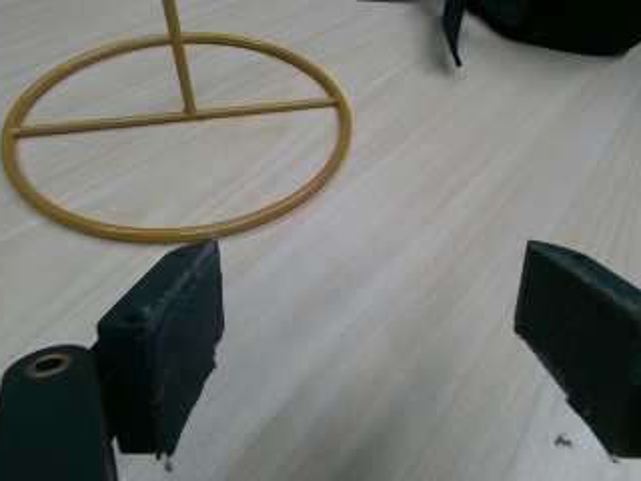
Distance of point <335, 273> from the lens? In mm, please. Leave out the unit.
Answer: 165
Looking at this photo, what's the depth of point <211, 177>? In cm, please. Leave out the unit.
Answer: 19.2
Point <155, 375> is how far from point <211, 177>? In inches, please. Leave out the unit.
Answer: 5.3
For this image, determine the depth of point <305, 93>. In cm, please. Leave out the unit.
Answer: 23.7
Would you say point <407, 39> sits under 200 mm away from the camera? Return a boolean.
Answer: false
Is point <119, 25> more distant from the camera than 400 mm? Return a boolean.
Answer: false
